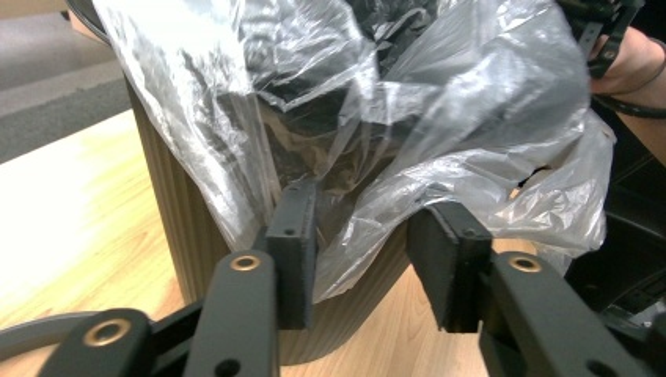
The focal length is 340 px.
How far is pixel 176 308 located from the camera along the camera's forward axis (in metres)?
0.304

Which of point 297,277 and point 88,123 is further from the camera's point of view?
point 88,123

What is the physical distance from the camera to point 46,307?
28.1 cm

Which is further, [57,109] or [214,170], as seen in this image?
[57,109]

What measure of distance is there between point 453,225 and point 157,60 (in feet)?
0.330

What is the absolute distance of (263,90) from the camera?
105 mm

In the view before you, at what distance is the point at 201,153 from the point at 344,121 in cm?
4.7

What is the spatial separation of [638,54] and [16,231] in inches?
24.16

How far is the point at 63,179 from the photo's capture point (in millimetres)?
379

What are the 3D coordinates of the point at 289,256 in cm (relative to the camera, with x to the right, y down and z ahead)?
(-0.9, 1.5, 7.5)

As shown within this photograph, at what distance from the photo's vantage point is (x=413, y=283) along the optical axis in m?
0.385

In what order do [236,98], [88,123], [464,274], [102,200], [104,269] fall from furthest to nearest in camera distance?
[88,123] → [102,200] → [104,269] → [236,98] → [464,274]

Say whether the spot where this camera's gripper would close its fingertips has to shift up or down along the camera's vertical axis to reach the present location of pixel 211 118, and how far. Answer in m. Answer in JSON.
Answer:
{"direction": "up", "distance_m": 0.030}

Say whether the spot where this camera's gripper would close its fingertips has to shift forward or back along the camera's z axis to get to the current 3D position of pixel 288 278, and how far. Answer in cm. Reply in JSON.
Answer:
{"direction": "back", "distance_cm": 3.7}

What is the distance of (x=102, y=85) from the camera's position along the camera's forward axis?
1639 millimetres

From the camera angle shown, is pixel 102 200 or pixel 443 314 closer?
pixel 443 314

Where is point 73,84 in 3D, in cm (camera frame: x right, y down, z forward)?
(-123.0, -49.5, 160.0)

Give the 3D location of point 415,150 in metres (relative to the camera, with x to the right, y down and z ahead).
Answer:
(0.027, -0.013, 0.112)

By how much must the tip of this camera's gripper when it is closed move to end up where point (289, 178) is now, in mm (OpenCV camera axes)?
(-25, -11, 9)

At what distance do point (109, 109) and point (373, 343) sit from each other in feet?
5.450

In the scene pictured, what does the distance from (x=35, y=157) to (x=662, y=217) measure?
756 millimetres

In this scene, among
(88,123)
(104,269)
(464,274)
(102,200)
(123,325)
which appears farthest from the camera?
(88,123)

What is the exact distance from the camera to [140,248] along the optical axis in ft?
1.113

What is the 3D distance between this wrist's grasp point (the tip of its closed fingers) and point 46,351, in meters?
0.297

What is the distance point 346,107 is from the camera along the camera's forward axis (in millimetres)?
107

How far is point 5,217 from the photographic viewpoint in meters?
0.331

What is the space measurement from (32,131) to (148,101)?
1.663 m
